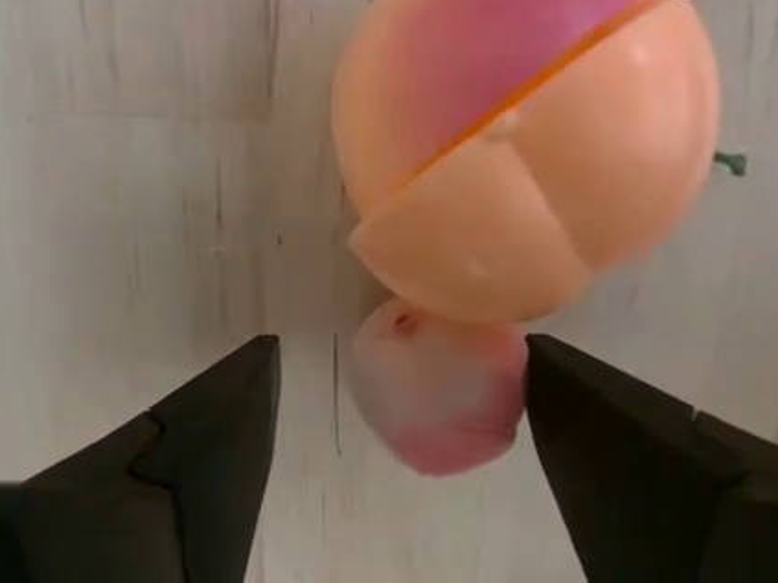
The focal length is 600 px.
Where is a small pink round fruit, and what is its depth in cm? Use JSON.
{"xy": [434, 370], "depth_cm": 9.6}
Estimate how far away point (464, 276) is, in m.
0.076
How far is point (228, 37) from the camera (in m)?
0.104
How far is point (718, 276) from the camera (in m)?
0.122
